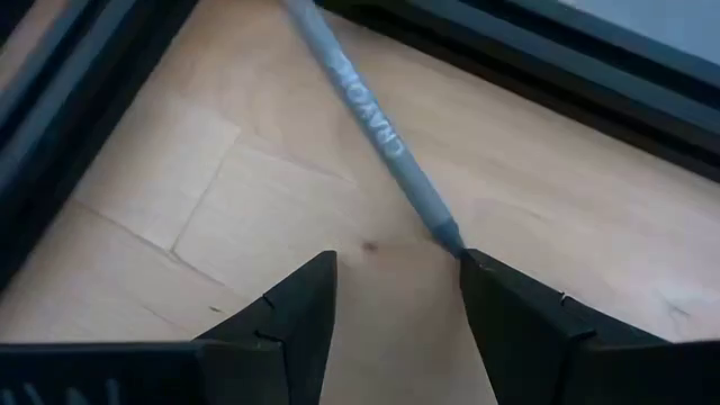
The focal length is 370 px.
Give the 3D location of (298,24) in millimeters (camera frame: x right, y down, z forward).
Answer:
(-23, -65, 129)

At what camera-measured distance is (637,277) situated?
10.9 cm

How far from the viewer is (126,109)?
0.413 ft

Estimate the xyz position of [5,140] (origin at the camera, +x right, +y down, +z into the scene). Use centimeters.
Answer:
(-10.3, -1.9, 10.4)

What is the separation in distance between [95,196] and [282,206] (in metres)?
0.06

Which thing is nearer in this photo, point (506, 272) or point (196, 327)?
point (506, 272)

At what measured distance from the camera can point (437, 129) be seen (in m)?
0.12

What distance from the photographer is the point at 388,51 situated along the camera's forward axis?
12.6cm

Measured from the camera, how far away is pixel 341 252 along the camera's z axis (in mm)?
115

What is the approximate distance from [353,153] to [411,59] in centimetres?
3.9

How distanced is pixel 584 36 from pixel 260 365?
0.12m

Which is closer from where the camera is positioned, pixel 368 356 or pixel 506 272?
pixel 506 272

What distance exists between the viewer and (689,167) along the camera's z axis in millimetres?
112

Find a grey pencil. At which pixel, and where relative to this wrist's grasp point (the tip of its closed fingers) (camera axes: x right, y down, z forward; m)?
(366, 107), offset (-0.009, -0.052, 0.012)

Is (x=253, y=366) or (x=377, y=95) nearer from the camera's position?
(x=253, y=366)

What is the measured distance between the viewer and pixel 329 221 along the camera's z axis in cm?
11.7

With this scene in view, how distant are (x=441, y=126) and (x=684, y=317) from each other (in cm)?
9.2

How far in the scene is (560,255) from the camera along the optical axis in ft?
0.37
